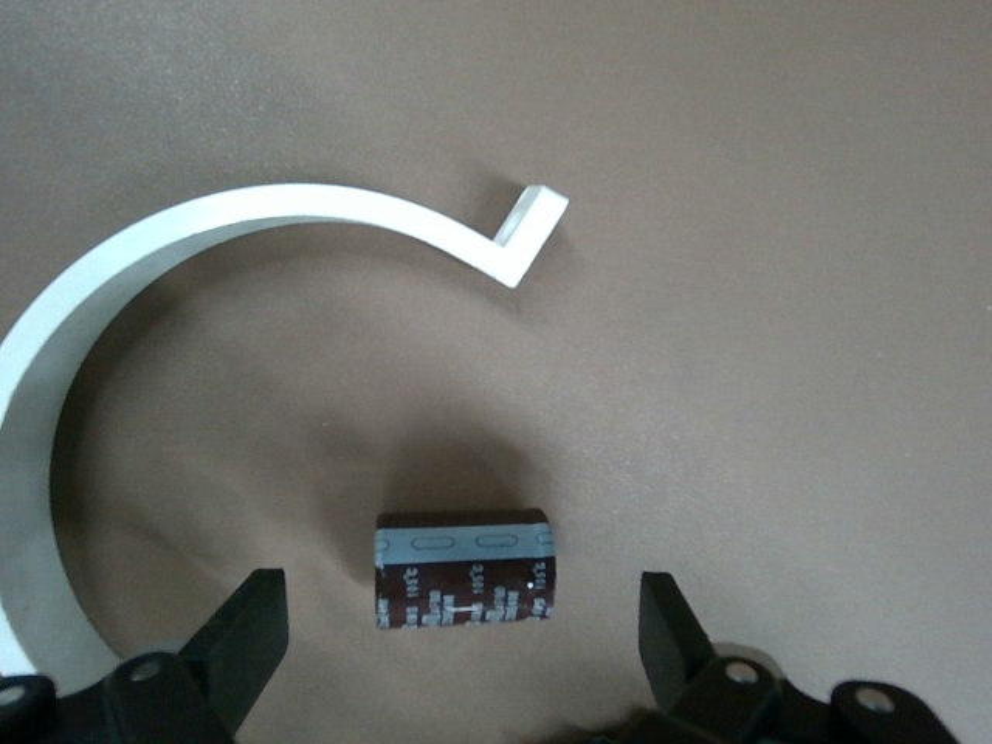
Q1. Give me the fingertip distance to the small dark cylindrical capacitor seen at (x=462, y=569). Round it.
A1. around 3 centimetres

